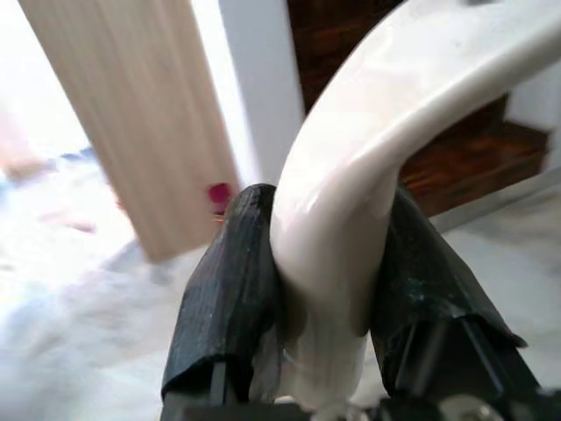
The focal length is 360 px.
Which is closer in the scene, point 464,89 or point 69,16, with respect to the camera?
point 464,89

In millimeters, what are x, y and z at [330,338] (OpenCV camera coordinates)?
(10, 28, 74)

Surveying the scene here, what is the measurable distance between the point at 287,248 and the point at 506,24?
56 mm

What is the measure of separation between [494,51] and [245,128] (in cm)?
83.6

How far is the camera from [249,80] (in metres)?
0.82

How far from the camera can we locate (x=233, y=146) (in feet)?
3.83

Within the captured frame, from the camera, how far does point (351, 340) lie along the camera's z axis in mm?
75

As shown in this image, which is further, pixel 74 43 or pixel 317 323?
pixel 74 43

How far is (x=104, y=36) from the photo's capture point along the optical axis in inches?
39.73

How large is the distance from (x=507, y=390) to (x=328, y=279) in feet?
0.18

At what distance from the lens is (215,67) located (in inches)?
38.66

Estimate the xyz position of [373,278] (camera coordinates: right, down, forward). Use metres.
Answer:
(0.017, 0.013, 0.063)

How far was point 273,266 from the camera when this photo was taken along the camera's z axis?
0.07 metres

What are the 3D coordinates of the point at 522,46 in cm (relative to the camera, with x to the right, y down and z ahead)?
(4.3, -2.9, 6.4)

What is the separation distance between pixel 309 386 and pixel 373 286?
0.117 ft

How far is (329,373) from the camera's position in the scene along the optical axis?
0.08 m

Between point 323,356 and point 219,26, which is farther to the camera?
point 219,26

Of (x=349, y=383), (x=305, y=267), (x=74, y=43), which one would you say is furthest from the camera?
(x=74, y=43)

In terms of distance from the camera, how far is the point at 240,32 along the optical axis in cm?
78.6

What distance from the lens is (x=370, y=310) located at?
68mm

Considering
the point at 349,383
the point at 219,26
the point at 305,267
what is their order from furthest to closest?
the point at 219,26
the point at 349,383
the point at 305,267

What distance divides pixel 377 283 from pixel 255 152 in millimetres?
847
